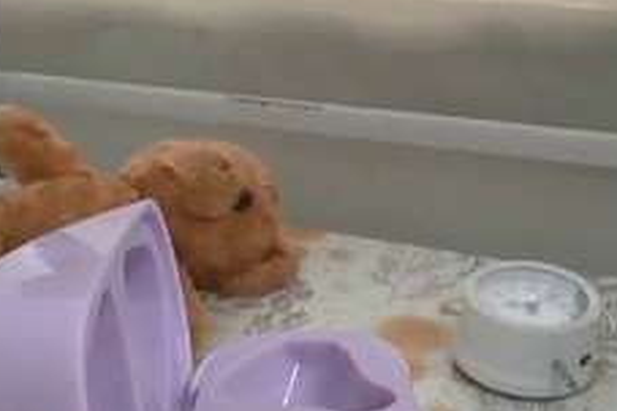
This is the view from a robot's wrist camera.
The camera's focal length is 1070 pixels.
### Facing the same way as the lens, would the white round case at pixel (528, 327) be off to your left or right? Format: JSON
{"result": "right"}

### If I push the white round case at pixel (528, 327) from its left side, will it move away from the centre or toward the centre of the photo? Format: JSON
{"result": "away from the centre"}

